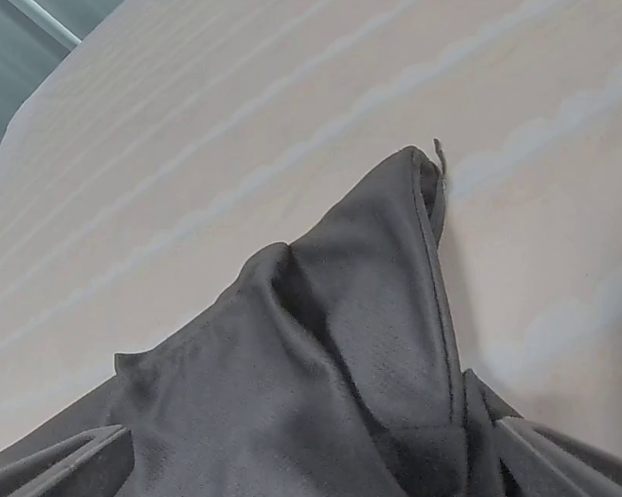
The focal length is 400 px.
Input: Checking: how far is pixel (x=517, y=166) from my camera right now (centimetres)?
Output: It's 15.7 centimetres away.
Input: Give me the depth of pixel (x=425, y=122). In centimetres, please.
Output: 19.3 centimetres or so.
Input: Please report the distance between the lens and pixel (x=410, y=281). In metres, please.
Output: I'd say 0.133 metres.
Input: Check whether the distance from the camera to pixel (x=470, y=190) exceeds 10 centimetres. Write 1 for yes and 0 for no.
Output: 1
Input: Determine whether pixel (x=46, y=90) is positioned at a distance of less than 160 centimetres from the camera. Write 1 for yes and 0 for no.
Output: 1
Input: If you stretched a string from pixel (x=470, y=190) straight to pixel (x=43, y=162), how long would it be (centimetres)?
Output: Roughly 67.7 centimetres in a straight line.
